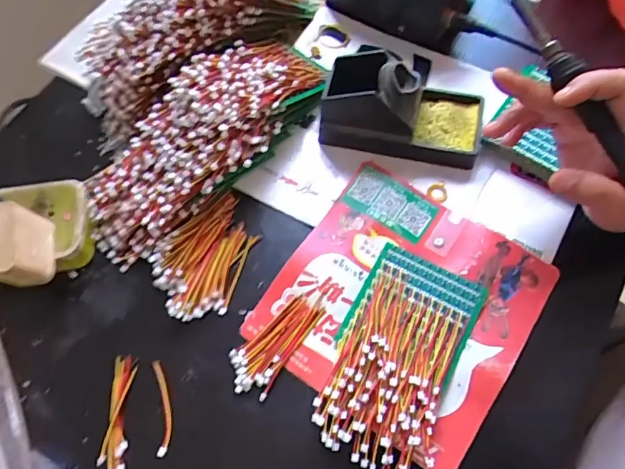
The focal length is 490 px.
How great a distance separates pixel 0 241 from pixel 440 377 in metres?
0.346

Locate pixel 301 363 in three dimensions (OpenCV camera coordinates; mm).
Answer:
(-9, 106, 401)

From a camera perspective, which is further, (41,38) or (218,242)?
(41,38)

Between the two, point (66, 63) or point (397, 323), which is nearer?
point (397, 323)

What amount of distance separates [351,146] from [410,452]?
0.907ft

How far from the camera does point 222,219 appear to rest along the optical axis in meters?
0.457

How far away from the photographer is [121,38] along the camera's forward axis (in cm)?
46.4

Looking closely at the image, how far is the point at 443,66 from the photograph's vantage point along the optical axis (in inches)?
20.49

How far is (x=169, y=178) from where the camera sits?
0.429m

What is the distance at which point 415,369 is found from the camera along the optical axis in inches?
14.97

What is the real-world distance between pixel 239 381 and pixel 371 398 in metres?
0.106

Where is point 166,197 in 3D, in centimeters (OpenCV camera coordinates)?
(-12.7, -3.2, 42.7)

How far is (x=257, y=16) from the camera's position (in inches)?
19.78

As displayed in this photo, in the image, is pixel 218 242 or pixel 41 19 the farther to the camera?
pixel 41 19

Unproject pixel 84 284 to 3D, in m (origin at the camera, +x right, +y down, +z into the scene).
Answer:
(-0.206, 0.046, 0.444)

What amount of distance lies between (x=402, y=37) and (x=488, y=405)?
1.247 feet

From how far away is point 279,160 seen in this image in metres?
0.485

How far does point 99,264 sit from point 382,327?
0.263m

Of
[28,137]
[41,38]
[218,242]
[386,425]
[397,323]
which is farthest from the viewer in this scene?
[41,38]

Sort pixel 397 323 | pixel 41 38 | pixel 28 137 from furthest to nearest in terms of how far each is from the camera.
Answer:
1. pixel 41 38
2. pixel 28 137
3. pixel 397 323

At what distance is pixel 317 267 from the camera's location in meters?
0.427

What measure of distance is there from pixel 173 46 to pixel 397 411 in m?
0.372

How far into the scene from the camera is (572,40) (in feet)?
1.793
